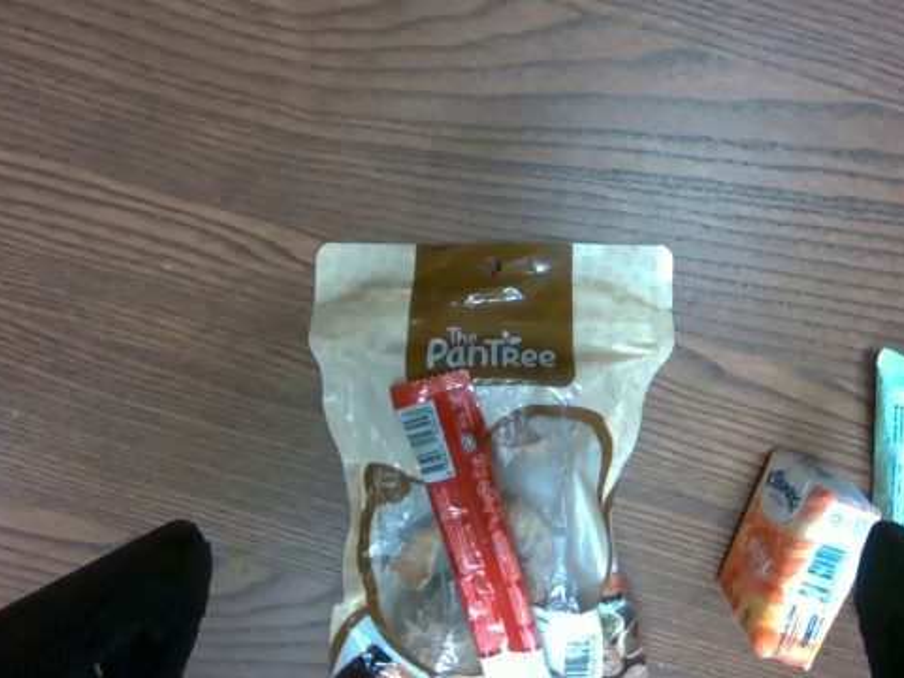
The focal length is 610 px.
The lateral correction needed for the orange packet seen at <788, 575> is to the right.
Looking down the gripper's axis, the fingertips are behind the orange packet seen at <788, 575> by 4.2 inches.
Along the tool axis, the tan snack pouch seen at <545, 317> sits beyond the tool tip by 6.6 inches.
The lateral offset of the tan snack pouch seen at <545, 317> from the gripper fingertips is 0.4 inches right.
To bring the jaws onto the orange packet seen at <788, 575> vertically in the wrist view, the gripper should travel 4.7 inches down.
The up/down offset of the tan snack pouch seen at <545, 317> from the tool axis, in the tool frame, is 1.3 inches down.
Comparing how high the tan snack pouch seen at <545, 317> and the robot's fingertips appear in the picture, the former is higher.
